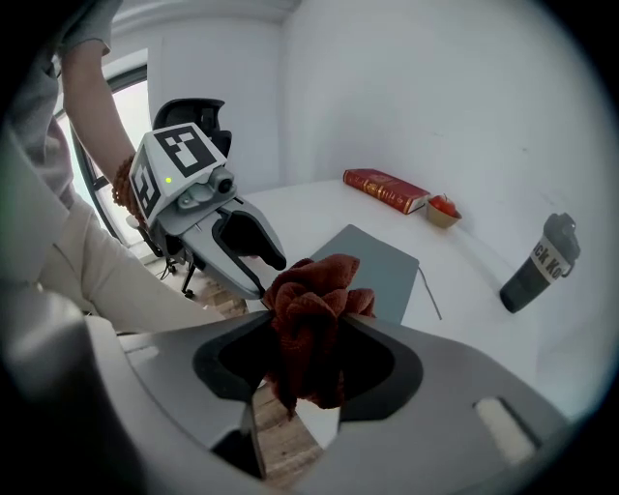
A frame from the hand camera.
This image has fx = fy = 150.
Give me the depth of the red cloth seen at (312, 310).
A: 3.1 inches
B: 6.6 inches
A: 3.1 inches
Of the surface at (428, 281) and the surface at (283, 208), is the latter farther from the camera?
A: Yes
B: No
A: Yes
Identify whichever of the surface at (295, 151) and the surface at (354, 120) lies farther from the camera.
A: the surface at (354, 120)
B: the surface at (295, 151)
B: the surface at (295, 151)
